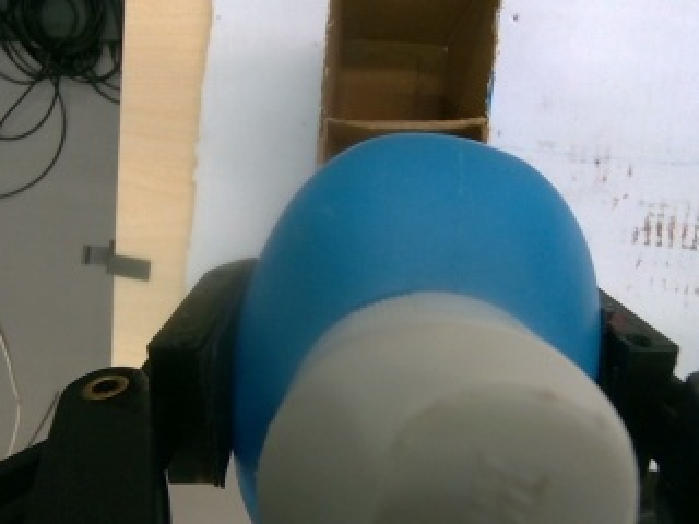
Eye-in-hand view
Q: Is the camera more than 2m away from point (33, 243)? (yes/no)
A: No
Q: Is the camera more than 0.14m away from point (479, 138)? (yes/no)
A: Yes
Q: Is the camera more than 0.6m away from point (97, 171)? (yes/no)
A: Yes
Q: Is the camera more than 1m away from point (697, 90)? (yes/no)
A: No
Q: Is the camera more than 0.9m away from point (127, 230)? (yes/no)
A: No
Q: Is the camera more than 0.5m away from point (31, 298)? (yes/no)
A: Yes
